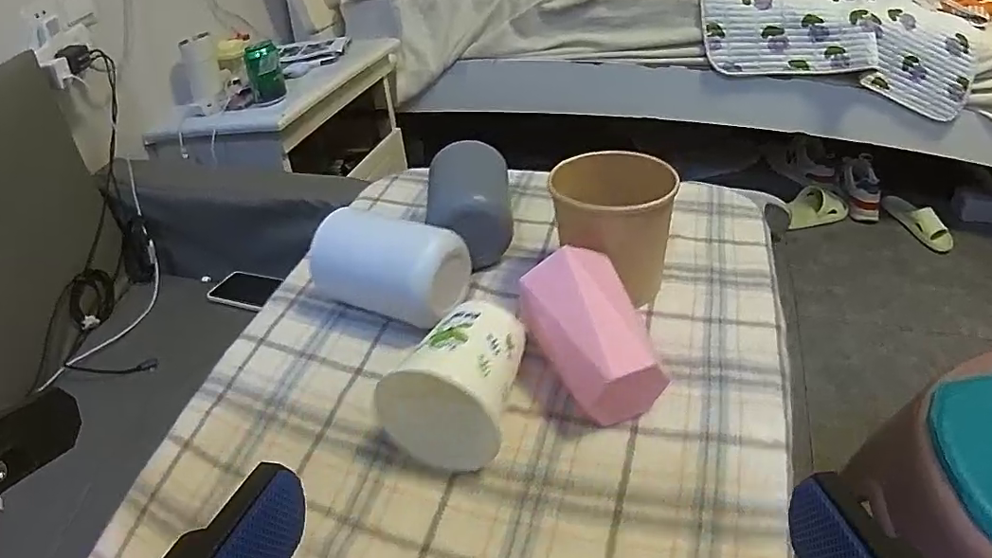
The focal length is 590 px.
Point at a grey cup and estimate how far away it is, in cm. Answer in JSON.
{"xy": [467, 200], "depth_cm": 43.1}
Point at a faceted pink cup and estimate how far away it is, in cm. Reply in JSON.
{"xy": [593, 333], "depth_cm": 32.4}
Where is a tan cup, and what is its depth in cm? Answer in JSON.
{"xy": [613, 221], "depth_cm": 36.8}
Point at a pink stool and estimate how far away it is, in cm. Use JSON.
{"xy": [897, 466], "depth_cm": 39.1}
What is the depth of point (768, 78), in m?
1.17
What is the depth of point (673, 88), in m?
1.24
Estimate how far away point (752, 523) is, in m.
0.28
